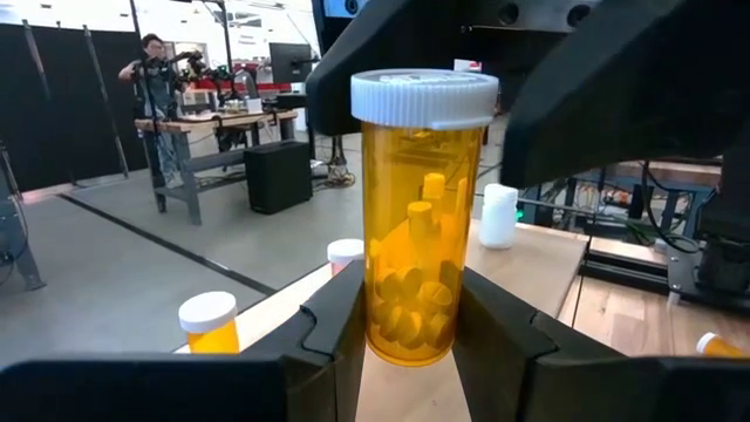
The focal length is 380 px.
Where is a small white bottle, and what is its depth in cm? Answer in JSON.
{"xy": [500, 215], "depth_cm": 37.7}
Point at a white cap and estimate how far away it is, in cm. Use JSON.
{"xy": [424, 101], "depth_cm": 6.6}
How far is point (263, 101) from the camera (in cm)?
361.5
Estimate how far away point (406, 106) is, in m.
0.067
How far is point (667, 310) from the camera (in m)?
0.525
